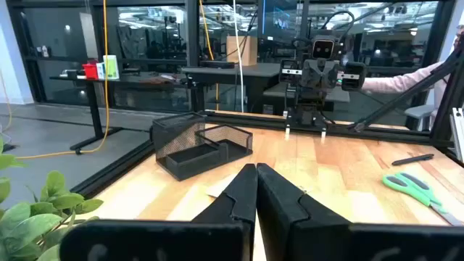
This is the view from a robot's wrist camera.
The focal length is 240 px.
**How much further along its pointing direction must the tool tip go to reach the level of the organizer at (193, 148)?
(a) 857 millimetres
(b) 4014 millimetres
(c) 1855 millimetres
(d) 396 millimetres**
d

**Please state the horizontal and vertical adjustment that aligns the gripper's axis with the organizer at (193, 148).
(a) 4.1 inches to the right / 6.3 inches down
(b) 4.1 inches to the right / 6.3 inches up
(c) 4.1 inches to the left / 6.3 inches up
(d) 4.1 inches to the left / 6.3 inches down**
d

